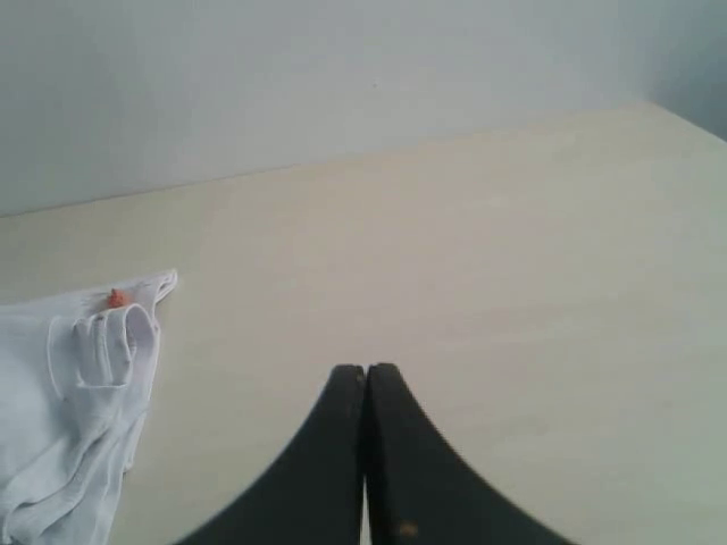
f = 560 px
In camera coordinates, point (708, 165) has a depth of 53.6 cm.
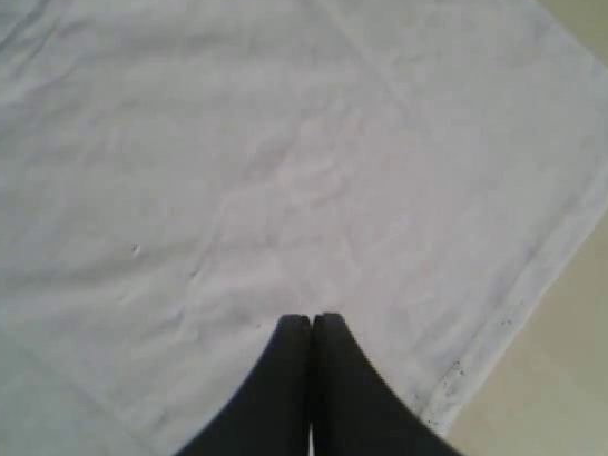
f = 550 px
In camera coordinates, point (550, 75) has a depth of 35.5 cm.
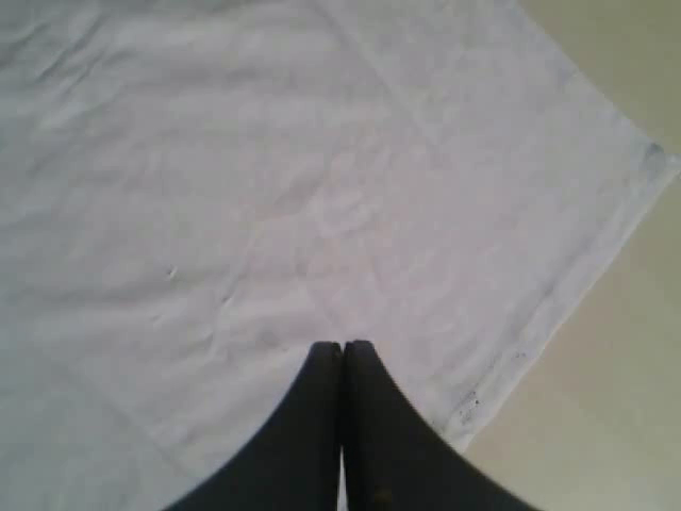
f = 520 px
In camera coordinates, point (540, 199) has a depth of 34.9 cm.
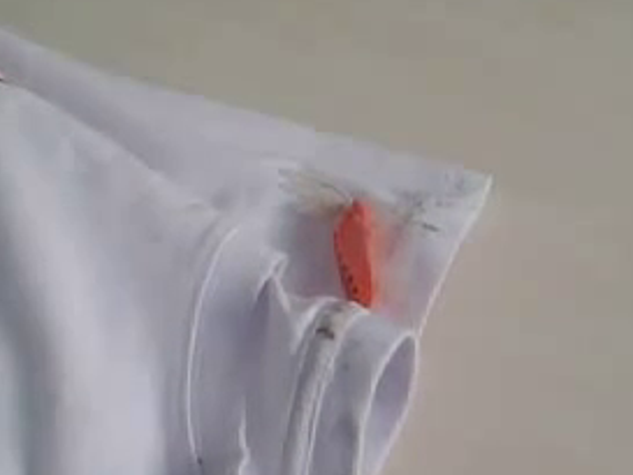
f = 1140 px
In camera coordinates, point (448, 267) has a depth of 41.1 cm.
